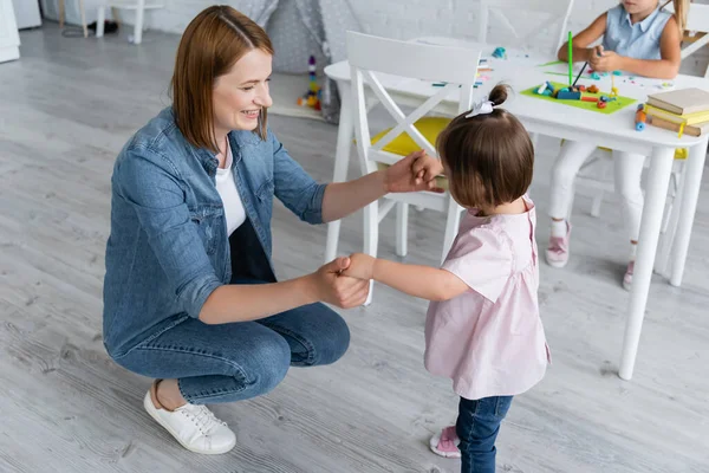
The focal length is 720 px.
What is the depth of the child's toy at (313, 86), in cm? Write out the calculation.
Edges: (314, 56), (300, 106)
Physical size ~ 27.1 cm
Apparent size = sqrt((314 - 300)**2 + (106 - 56)**2) = 52 px
Depth = focal length * physical size / apparent size = 720 * 27.1 / 52 = 375.2 cm
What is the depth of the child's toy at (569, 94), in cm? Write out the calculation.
Edges: (555, 92), (581, 94)
Physical size ~ 6.5 cm
Apparent size = sqrt((581 - 555)**2 + (94 - 92)**2) = 26 px
Depth = focal length * physical size / apparent size = 720 * 6.5 / 26 = 180.0 cm
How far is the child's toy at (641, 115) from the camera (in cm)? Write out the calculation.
Edges: (640, 103), (640, 131)
Physical size ~ 6.4 cm
Apparent size = 131 - 103 = 28 px
Depth = focal length * physical size / apparent size = 720 * 6.4 / 28 = 164.6 cm
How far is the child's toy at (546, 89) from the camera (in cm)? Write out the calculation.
Edges: (534, 89), (556, 89)
Physical size ~ 5.8 cm
Apparent size = 556 - 534 = 22 px
Depth = focal length * physical size / apparent size = 720 * 5.8 / 22 = 189.8 cm
